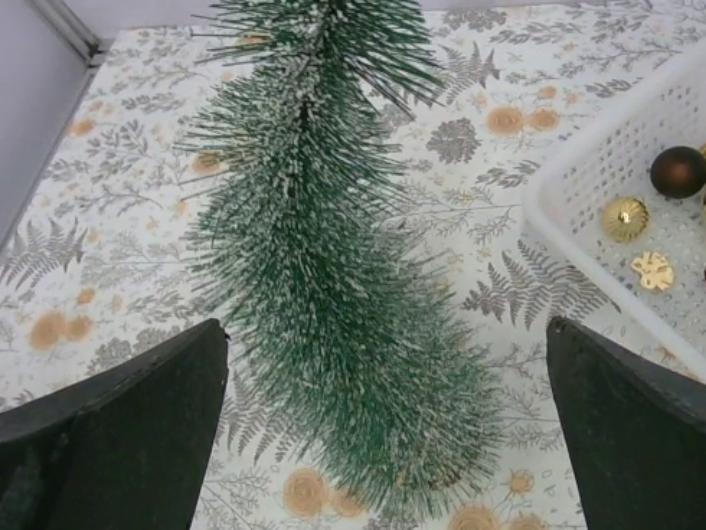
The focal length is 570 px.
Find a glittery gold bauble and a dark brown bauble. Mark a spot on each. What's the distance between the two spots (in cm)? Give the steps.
Glittery gold bauble: at (626, 216), depth: about 50.0 cm
Dark brown bauble: at (680, 169), depth: about 49.1 cm
Difference in the image plane: about 6.1 cm
Depth difference = 50.0 - 49.1 = 0.9 cm
Distance = sqrt(difference in the image plane^2 + depth difference^2) = sqrt(6.1^2 + 0.9^2) = 6.2 cm
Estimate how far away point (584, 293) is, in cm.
51.2
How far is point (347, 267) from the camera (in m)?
0.248
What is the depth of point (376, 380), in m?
0.301
